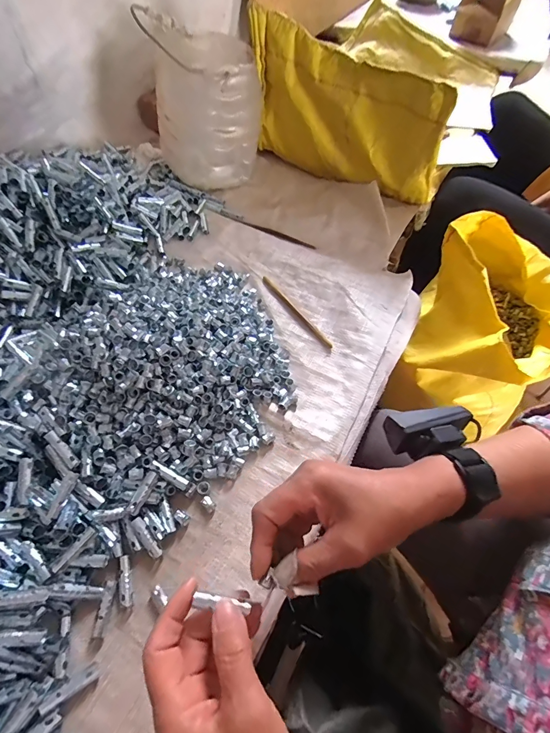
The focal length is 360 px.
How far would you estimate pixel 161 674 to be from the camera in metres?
0.216

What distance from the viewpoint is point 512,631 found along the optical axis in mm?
265

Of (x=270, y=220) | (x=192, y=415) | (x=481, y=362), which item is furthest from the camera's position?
(x=270, y=220)

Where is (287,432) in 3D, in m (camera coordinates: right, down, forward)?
(0.013, 0.071, 0.391)

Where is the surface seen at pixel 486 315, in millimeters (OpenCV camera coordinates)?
(290, -70, 499)

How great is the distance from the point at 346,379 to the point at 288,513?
0.719 feet

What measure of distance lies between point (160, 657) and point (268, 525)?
3.90 inches

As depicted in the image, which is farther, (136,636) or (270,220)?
(270,220)

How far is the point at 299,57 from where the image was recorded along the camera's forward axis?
51.9 centimetres

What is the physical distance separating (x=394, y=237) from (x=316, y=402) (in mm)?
333

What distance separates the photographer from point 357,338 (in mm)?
458

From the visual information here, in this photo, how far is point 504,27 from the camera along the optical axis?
0.825m

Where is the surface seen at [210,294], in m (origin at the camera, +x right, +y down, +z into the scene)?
(-0.081, -0.091, 0.458)

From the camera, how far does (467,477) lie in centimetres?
26.5

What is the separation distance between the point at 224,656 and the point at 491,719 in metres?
0.186

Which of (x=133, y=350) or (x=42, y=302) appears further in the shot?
(x=42, y=302)

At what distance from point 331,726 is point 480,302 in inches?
21.95

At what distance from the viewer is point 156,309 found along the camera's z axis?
0.401 metres

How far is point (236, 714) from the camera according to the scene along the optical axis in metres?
0.196

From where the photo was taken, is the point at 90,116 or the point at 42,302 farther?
the point at 90,116

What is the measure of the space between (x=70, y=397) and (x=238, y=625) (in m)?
0.249

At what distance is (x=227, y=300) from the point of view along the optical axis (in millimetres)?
457

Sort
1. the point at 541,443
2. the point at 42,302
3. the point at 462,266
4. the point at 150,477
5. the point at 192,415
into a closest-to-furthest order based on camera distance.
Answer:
the point at 541,443 < the point at 150,477 < the point at 192,415 < the point at 42,302 < the point at 462,266
